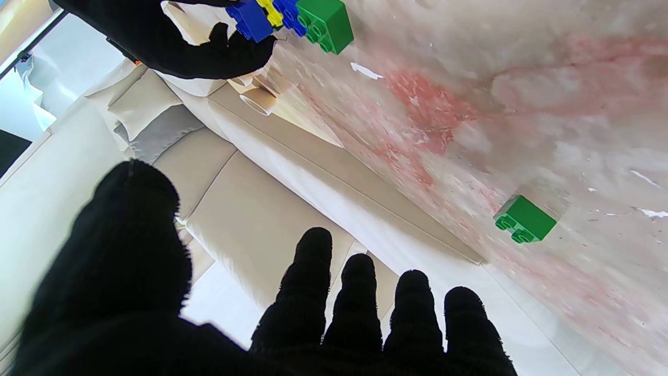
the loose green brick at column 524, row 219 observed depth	0.22 meters
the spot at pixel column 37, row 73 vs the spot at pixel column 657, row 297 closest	The spot at pixel column 657, row 297
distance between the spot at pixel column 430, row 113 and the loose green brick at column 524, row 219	0.11 meters
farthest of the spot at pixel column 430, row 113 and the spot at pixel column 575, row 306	The spot at pixel column 575, row 306
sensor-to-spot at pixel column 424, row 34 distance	0.16 meters
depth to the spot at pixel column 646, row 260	0.17 meters
